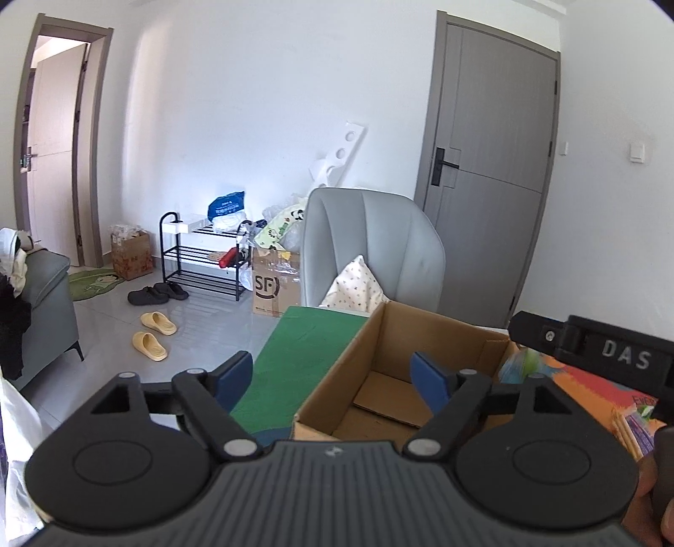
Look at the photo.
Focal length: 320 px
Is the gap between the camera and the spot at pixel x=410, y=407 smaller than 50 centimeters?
yes
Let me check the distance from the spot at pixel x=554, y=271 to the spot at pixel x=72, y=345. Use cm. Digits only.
254.3
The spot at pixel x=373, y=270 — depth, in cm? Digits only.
91.5
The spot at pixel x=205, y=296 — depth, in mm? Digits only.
1953
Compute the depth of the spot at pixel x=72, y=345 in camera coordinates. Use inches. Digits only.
42.7
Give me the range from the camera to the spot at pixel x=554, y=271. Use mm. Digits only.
1452
